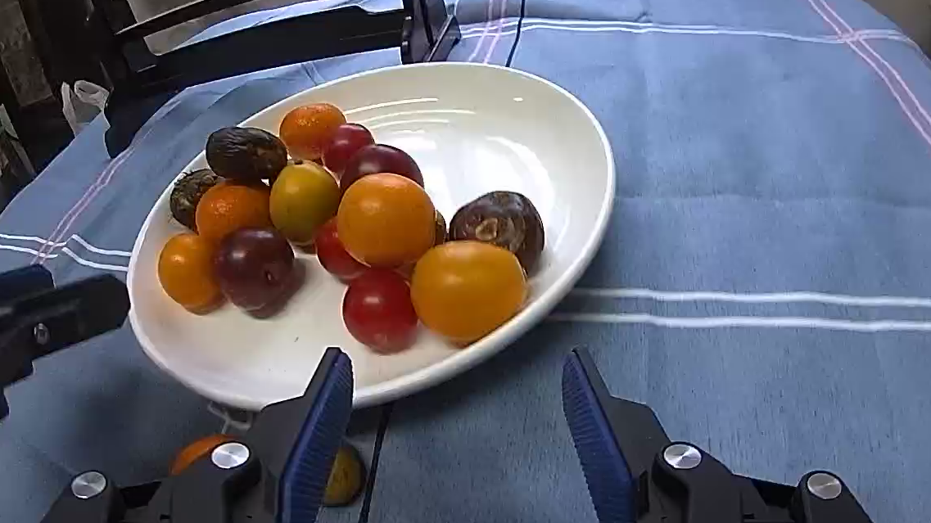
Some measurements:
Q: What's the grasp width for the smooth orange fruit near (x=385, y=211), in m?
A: 0.038
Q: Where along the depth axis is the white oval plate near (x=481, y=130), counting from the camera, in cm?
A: 29.7
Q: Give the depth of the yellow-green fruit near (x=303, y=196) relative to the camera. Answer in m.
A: 0.232
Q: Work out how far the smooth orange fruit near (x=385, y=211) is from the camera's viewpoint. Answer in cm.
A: 18.6
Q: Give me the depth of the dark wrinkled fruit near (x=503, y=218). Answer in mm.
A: 207
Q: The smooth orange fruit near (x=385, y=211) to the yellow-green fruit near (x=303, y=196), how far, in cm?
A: 6.6
